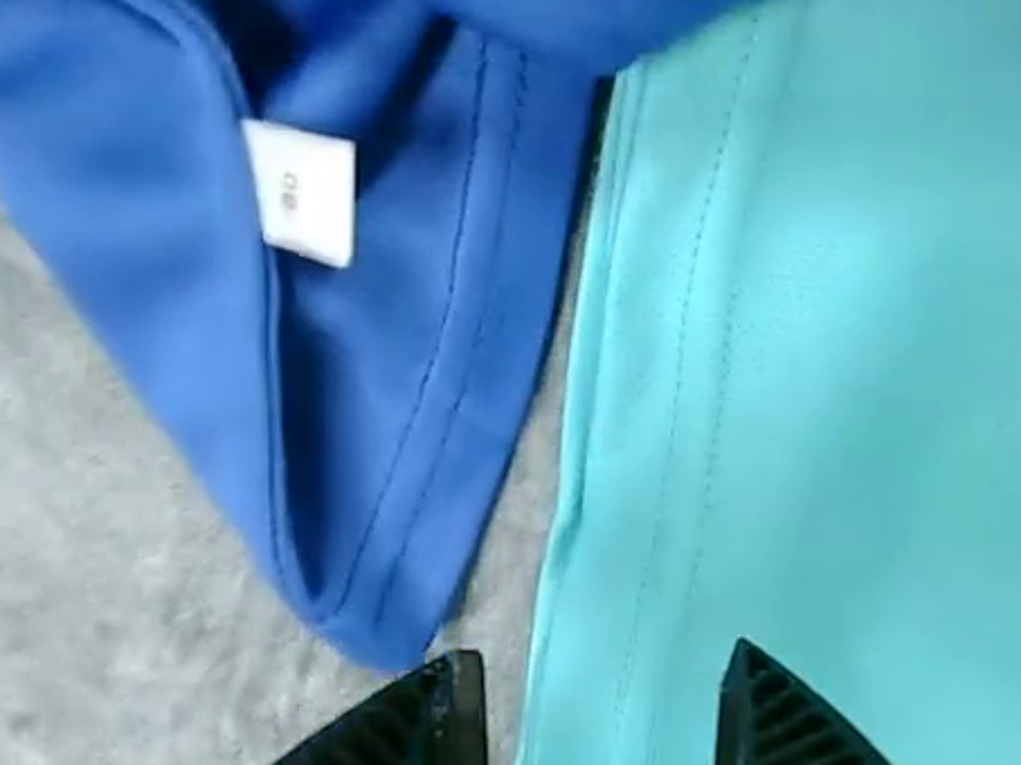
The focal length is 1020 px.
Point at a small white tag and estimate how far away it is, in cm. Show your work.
Position in the image: (300, 192)
Edge pixels: (299, 131), (299, 255)
Size in pixels = 255 - 131 = 124 px
Actual size ≈ 1.5 cm
Depth = focal length × actual size / size in pixels = 1020 × 1.5 / 124 = 12.3 cm
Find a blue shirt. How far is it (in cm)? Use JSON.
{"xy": [349, 390], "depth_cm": 14.9}
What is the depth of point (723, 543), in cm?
16.0
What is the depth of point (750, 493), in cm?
15.8
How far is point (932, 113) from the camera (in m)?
0.143
